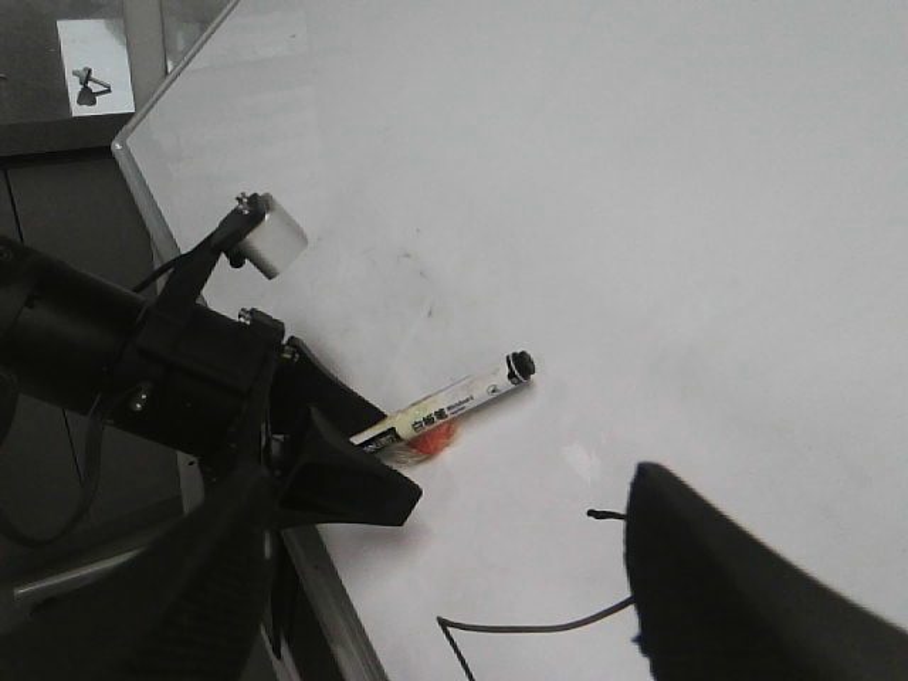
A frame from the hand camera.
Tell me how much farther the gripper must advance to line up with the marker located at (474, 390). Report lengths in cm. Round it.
Roughly 22 centimetres
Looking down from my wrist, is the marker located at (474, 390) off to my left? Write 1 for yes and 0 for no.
0
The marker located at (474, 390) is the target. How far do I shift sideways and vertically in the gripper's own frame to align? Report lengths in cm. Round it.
1 centimetre right, 8 centimetres down
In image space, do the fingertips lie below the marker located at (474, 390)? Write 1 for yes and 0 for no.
1
